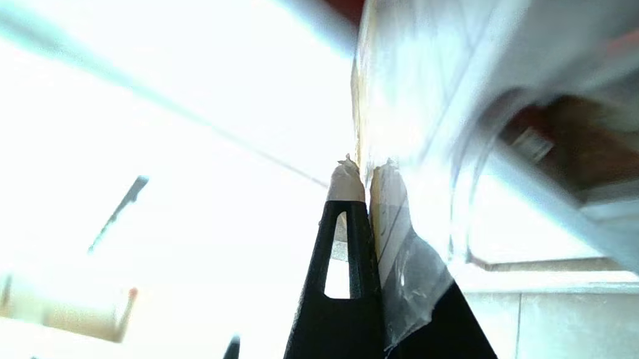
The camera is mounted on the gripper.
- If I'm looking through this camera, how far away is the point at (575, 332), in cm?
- The point at (575, 332) lies at roughly 123.0 cm from the camera.
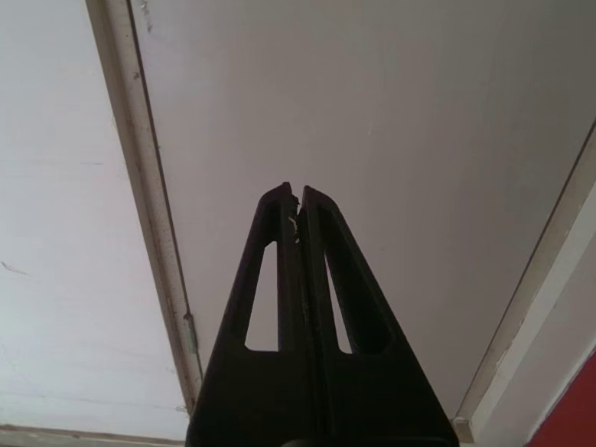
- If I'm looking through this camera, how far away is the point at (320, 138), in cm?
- The point at (320, 138) lies at roughly 59.7 cm from the camera.
